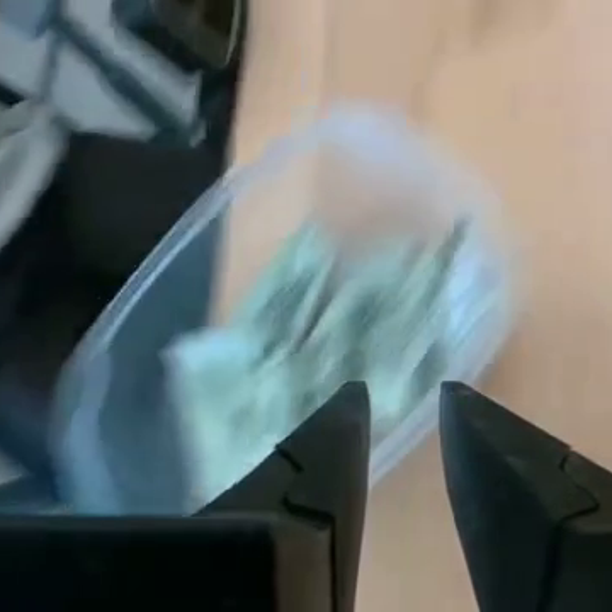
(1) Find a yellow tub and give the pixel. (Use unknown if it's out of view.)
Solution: unknown
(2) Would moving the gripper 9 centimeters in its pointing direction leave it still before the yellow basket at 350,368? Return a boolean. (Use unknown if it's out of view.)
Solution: unknown
